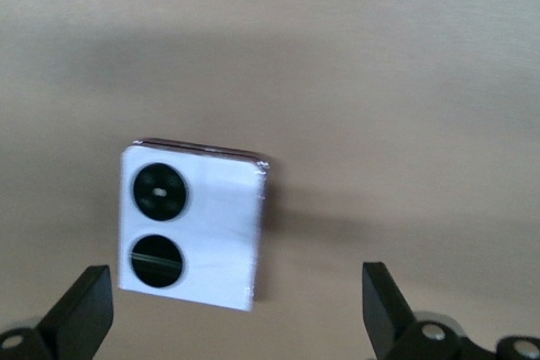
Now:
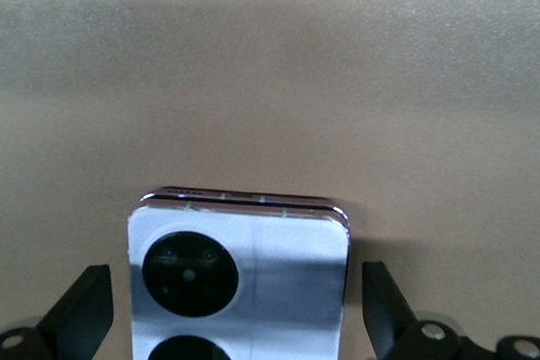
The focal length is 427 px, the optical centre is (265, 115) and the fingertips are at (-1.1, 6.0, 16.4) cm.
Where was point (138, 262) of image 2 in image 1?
[127, 181]
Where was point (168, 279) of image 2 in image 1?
[146, 193]
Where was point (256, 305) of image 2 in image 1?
[201, 216]
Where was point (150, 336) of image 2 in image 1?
[132, 233]
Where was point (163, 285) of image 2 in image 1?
[142, 198]
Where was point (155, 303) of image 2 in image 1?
[136, 210]
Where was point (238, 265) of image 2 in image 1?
[190, 188]
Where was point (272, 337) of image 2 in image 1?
[210, 239]
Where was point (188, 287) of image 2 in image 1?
[158, 200]
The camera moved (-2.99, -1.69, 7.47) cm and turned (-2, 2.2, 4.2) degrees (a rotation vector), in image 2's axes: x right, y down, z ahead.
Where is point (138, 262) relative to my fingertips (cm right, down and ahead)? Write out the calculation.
In image 1: (127, 181)
Lens distortion: small
Without the rotation = (127, 181) rotated by (2, -2.2, -4.2) degrees = (114, 177)
Shift in y = 177 - 262 = -85 px
Pixels from centre = 177 - 115 = 62 px
Depth = (focal length * move down - pixels from centre * move ahead) / shift = (427 * (-1.69) - 62 * 7.47) / (-85) = (-721.63 - 463.14) / (-85) = -1184.77 / (-85) = 13.9 cm
Right of the camera = (x - centre x) * depth / focal length = (138 - 265) * 13.9 / 427 = -4.1 cm
Down from the camera = (y - centre y) * depth / focal length = (262 - 115) * 13.9 / 427 = 4.8 cm
From the fingertips = (right, down, depth) - fingertips = (-4.1, 4.8, 13.9) - (-1.1, 6.0, 16.4) = (-3.0, -1.2, -2.5) cm
Between the fingers? maybe
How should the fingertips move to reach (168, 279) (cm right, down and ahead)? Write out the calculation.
In image 1: (146, 193)
Lens distortion: small
Without the rotation = (146, 193) rotated by (2, -2.2, -4.2) degrees = (134, 188)
Shift in y = 188 - 279 = -91 px
Pixels from centre = 188 - 115 = 73 px
Depth = (focal length * move down - pixels from centre * move ahead) / shift = (427 * (-1.69) - 73 * 7.47) / (-91) = (-721.63 - 545.31) / (-91) = -1266.94 / (-91) = 13.9 cm
Right of the camera = (x - centre x) * depth / focal length = (168 - 265) * 13.9 / 427 = -3.2 cm
Down from the camera = (y - centre y) * depth / focal length = (279 - 115) * 13.9 / 427 = 5.3 cm
From the fingertips = (right, down, depth) - fingertips = (-3.2, 5.3, 13.9) - (-1.1, 6.0, 16.4) = (-2.1, -0.7, -2.5) cm
Between the fingers? maybe
